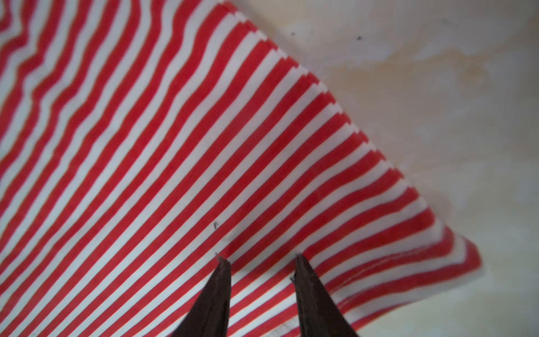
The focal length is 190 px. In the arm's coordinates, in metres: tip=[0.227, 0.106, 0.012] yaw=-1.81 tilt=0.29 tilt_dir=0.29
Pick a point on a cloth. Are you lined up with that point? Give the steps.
Cloth: at (180, 149)
Going straight down, the gripper lands at: (261, 266)
Gap right in the picture ~ -0.036 m
Gap up in the picture ~ 0.056 m
Picture right, in the arm's axes = (cos(yaw), sin(yaw)) = (cos(-1.81), sin(-1.81)) = (-0.237, -0.972)
Picture up, in the arm's axes = (-sin(yaw), cos(yaw)) = (0.972, -0.237)
Move = gap right * picture right + gap up * picture up = -0.036 * (-0.237, -0.972) + 0.056 * (0.972, -0.237) = (0.063, 0.022) m
Target = tip + move = (0.227, 0.106) + (0.063, 0.022) = (0.290, 0.128) m
Length of the move = sqrt(0.063**2 + 0.022**2) = 0.067 m
Lined up (within 0.02 m)? 0.067 >= 0.02, so no
